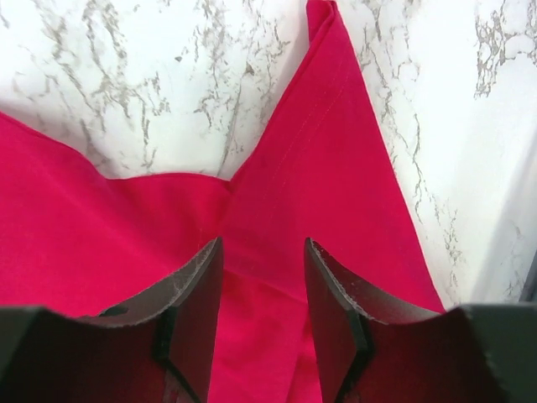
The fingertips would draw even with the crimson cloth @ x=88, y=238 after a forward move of 1.3cm.
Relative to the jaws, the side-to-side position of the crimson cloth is 8.9cm to the left.
